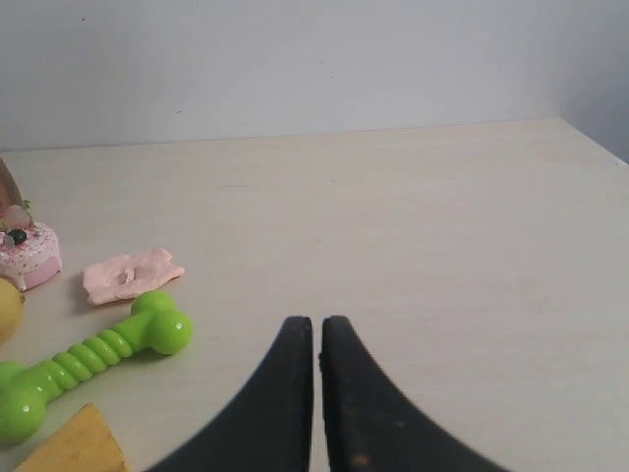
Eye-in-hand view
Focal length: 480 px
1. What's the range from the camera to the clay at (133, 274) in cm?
Estimated at 43 cm.
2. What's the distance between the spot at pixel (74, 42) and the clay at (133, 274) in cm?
It comes to 34 cm.
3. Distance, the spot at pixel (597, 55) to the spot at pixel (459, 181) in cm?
Roughly 29 cm in a straight line.
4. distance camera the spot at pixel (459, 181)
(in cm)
Roughly 56 cm.
